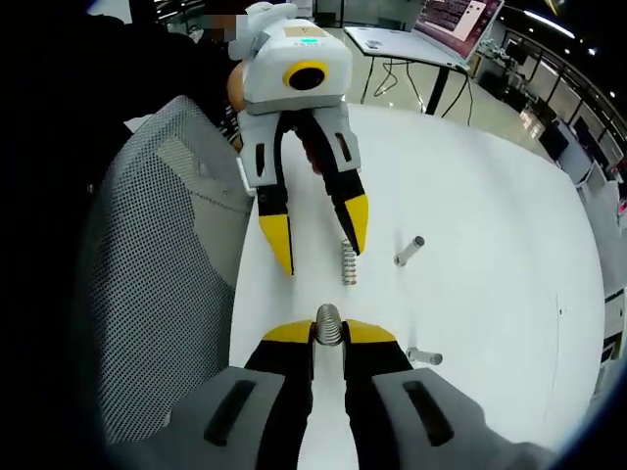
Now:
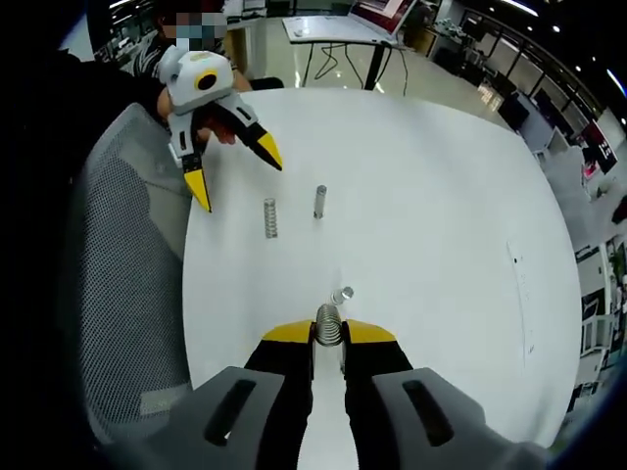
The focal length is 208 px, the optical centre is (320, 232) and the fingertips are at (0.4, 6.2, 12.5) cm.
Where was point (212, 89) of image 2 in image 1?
[312, 92]
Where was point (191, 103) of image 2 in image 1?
[275, 103]
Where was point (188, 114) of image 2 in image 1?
[272, 116]
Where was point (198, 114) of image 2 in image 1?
[284, 123]
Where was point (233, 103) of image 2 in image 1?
[336, 124]
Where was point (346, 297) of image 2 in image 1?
[433, 364]
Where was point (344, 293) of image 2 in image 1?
[433, 360]
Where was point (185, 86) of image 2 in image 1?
[268, 75]
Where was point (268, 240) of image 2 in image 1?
[345, 286]
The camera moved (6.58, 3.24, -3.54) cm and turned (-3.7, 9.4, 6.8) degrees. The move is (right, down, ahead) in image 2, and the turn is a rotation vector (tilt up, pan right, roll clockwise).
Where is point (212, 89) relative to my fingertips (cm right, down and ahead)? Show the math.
Match in image 1: (312, 92)
Lens distortion: too large to triangulate
Depth ≈ 16.1 cm
Right of the camera ≈ -11.6 cm
Down from the camera ≈ -15.4 cm
From the fingertips = (right, down, depth) - fingertips = (-11.6, -15.4, 16.1) - (0.4, 6.2, 12.5) = (-12.0, -21.6, 3.6) cm
Is that point where the fingertips would close? no
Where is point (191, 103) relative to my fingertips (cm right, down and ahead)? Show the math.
Match in image 1: (275, 103)
Lens distortion: too large to triangulate
Depth ≈ 16.0 cm
Right of the camera ≈ -14.0 cm
Down from the camera ≈ -14.0 cm
From the fingertips = (right, down, depth) - fingertips = (-14.0, -14.0, 16.0) - (0.4, 6.2, 12.5) = (-14.4, -20.2, 3.5) cm
Is that point where the fingertips would close? no
